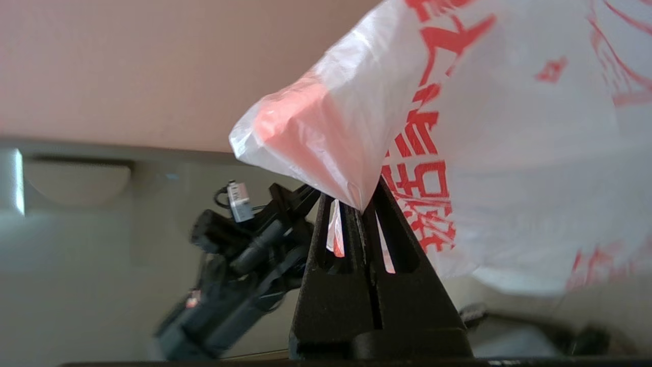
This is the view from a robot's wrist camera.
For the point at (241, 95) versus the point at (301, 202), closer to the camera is the point at (301, 202).
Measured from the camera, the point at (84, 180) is 590 mm away.
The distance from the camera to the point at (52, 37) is 428 mm.
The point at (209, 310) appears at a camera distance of 487 mm.
